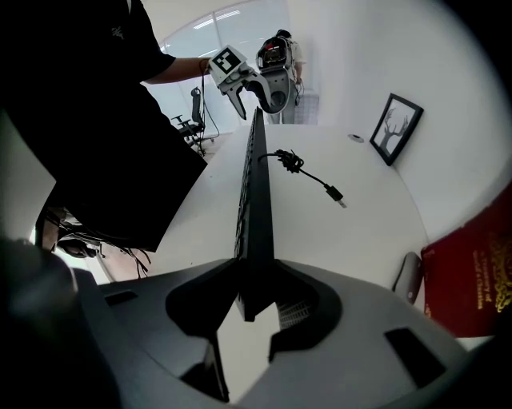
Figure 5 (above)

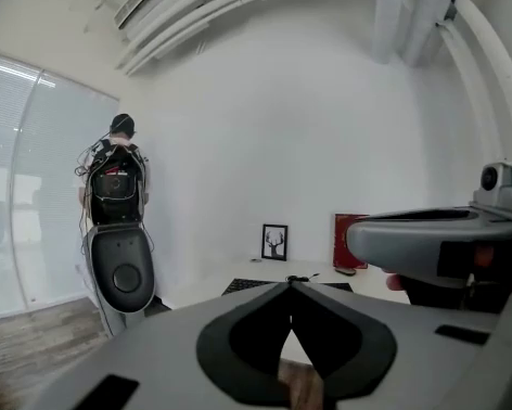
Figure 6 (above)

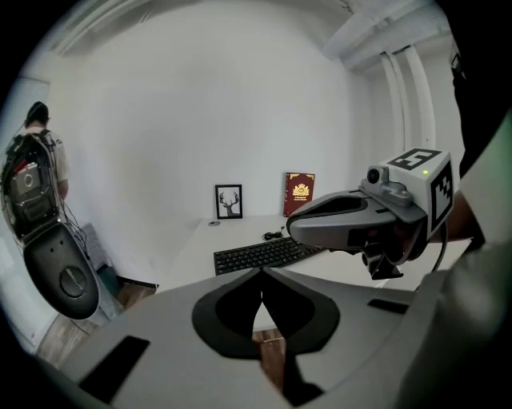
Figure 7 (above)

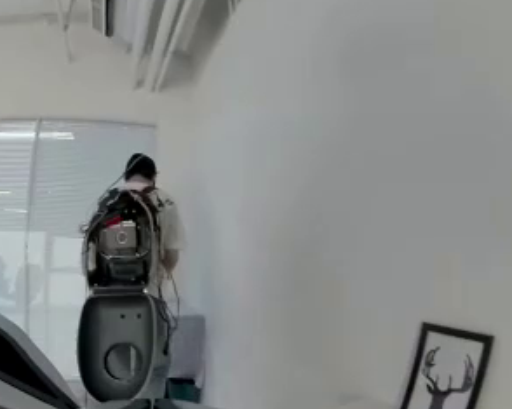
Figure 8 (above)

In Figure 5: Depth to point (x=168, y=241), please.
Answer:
8.5 inches
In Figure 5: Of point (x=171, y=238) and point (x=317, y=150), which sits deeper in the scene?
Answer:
point (x=317, y=150)
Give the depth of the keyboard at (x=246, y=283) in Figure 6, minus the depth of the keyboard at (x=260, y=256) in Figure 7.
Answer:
9.0 inches
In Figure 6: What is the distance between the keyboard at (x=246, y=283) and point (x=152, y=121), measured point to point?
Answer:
82.0 inches
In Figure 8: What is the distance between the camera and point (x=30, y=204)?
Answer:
65.8 inches
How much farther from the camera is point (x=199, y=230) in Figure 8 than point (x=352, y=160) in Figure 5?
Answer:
64.8 inches
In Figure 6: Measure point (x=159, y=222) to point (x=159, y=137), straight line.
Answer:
34.8 inches
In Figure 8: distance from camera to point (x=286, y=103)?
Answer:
45.3 inches
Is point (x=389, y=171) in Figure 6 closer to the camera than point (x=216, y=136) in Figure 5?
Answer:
yes
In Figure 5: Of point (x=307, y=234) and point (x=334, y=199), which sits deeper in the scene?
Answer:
point (x=334, y=199)
